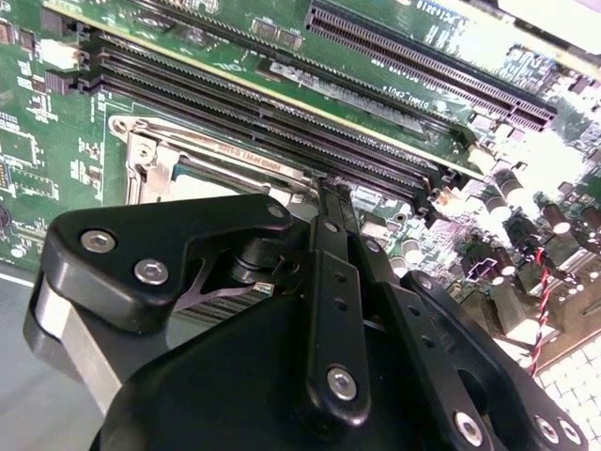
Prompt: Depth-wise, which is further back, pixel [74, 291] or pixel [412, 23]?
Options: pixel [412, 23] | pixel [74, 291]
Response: pixel [412, 23]

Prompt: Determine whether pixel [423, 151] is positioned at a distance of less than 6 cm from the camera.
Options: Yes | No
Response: No

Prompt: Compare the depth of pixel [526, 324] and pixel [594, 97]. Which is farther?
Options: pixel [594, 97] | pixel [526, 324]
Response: pixel [526, 324]

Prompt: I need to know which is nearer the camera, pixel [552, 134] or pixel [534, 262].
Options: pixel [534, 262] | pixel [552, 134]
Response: pixel [552, 134]

